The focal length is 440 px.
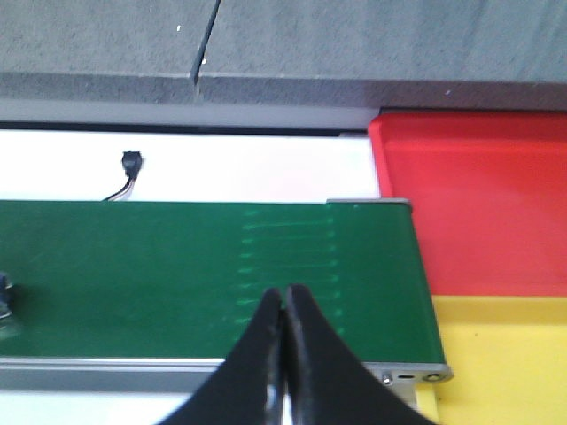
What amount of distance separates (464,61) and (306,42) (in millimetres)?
186

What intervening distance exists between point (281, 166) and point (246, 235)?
0.170 metres

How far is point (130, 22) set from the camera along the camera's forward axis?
569 mm

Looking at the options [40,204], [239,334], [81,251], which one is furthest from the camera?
[40,204]

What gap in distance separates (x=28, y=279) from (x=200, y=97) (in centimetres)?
26.7

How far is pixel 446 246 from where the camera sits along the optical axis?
1.480 ft

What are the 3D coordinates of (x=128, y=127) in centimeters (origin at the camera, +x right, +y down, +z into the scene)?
(-19.9, -9.8, 57.5)

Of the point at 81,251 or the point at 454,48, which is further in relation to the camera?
the point at 454,48

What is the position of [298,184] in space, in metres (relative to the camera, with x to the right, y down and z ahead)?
(0.020, -0.020, 0.511)

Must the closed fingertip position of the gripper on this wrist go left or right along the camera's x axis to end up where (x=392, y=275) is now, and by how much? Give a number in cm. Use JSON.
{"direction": "right", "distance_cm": 8.7}

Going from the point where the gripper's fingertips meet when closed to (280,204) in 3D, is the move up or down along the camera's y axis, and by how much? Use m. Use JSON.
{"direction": "up", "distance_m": 0.030}

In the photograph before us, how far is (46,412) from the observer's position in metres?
0.353

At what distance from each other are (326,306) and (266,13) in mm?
421

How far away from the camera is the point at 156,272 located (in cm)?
35.5

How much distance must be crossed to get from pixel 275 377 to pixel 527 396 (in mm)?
367

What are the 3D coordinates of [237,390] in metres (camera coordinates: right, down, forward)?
(-0.007, 0.030, 0.069)

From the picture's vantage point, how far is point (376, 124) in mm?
533

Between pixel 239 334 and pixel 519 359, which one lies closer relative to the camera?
pixel 239 334

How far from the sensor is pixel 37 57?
513 mm

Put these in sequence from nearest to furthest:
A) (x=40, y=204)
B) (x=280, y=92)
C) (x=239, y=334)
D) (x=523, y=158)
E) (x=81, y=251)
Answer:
(x=239, y=334) < (x=81, y=251) < (x=40, y=204) < (x=280, y=92) < (x=523, y=158)

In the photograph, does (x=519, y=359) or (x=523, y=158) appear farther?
(x=523, y=158)

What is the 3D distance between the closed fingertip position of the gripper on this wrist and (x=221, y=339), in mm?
219

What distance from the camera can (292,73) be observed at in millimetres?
491

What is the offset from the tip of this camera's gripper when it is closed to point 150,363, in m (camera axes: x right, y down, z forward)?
(-0.096, 0.082, 0.195)

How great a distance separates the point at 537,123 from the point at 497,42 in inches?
4.34

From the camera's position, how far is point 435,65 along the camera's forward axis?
0.501m

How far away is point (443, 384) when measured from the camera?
36.2cm
